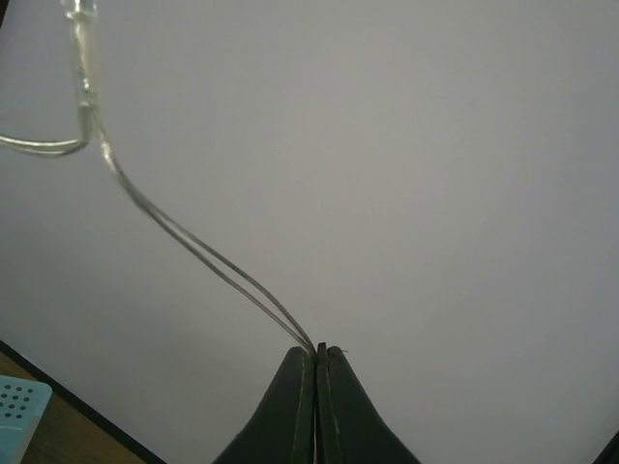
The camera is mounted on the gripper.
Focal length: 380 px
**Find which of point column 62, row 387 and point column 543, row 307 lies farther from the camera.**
point column 62, row 387

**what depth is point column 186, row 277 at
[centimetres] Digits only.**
63.7

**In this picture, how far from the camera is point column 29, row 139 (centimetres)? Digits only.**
68.8

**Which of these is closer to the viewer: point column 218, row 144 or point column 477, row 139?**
point column 477, row 139

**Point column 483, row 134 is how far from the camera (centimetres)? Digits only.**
51.4

